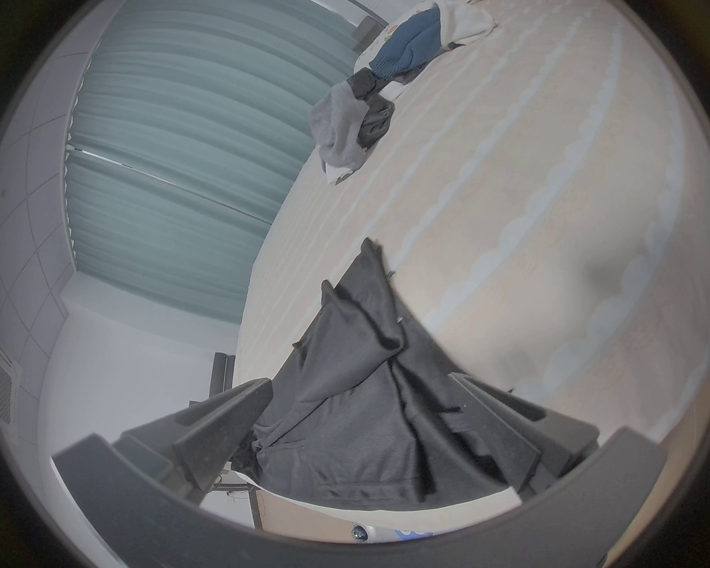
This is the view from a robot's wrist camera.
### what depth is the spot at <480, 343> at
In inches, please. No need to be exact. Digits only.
4

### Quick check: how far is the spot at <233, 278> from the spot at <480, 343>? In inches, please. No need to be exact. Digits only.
88

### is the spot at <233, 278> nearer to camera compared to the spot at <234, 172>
Nope.

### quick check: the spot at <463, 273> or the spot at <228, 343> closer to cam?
spot at <463, 273>

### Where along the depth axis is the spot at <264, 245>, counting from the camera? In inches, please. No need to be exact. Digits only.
50

